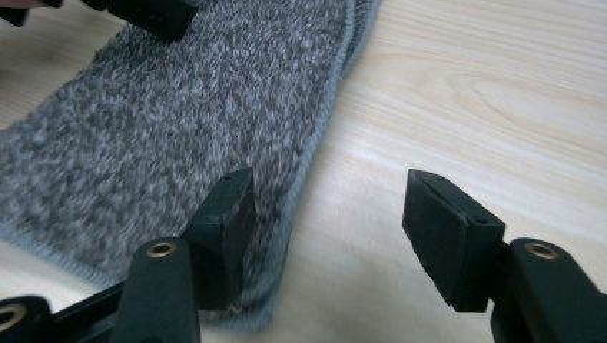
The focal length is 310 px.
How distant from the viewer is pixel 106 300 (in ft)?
0.206

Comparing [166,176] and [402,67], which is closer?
[166,176]

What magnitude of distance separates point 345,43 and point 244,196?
0.121 meters

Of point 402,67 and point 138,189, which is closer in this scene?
point 138,189

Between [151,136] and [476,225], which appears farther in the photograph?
[151,136]

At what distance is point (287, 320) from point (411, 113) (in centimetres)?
11.3

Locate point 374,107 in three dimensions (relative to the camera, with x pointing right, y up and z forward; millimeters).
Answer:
(37, 33, 160)

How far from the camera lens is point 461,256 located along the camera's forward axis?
0.069m

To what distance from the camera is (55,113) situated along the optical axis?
0.489 ft

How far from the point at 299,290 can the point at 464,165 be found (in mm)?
94

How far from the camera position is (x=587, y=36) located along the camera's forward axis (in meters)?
0.187

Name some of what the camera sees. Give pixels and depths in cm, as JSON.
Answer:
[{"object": "towel", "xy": [179, 122], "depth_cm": 14.6}]

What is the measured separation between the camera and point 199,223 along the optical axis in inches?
2.68

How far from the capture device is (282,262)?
0.120 metres

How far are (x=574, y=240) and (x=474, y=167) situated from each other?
0.047 m

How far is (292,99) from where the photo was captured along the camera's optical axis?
0.152 metres

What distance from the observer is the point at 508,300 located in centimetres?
6.3

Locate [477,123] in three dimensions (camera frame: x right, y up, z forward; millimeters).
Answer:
(87, 24, 155)
